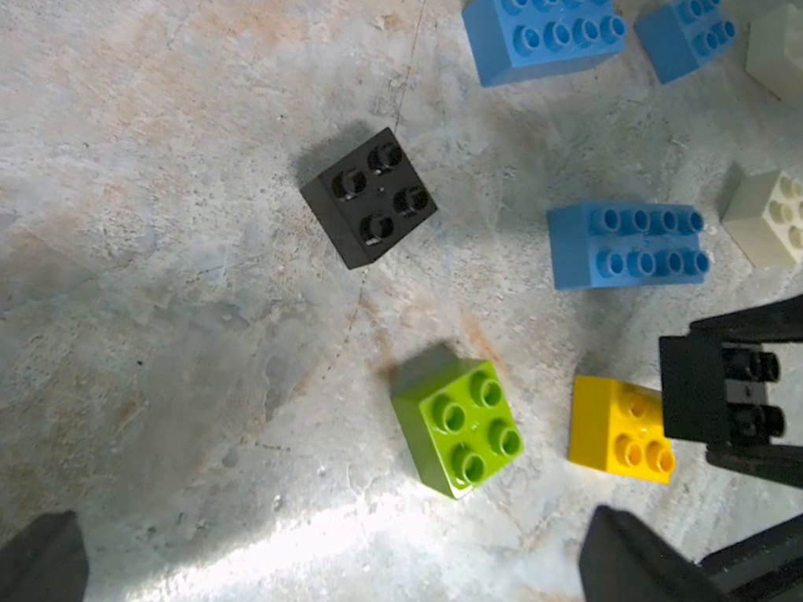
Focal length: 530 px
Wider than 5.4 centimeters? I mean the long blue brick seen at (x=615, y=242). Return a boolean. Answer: False
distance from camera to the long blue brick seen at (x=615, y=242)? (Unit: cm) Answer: 21.0 centimeters.
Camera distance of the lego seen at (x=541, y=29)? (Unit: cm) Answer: 21.1 centimeters.
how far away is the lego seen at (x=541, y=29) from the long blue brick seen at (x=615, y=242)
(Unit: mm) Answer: 85 millimeters.
